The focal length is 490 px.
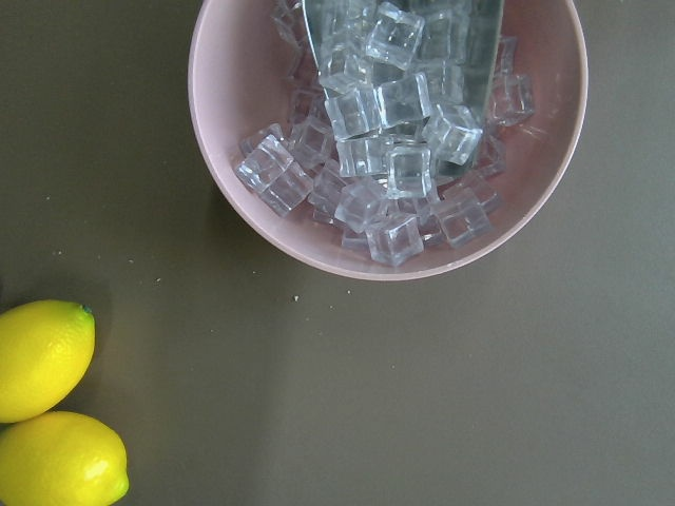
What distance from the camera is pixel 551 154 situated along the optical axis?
10.13 inches

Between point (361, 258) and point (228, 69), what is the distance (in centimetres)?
12.9

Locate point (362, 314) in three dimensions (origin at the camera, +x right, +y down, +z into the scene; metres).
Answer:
(0.017, 0.045, 0.345)

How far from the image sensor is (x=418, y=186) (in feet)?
0.84

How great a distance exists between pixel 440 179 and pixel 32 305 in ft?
0.88

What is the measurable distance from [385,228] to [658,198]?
210 mm

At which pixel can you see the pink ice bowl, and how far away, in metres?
(389,128), 0.253 metres

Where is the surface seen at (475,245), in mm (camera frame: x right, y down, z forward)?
(71, -3, 255)

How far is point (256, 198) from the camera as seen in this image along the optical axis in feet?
0.91

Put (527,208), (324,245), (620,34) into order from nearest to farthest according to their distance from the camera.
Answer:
1. (527,208)
2. (324,245)
3. (620,34)

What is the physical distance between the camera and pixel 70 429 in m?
0.31

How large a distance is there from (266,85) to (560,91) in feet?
0.56

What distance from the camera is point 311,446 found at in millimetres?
349

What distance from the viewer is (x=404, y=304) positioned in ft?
1.13

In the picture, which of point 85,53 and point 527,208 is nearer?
point 527,208

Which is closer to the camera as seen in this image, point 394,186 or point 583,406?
point 394,186

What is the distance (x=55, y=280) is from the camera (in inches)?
13.73

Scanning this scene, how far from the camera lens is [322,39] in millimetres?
255
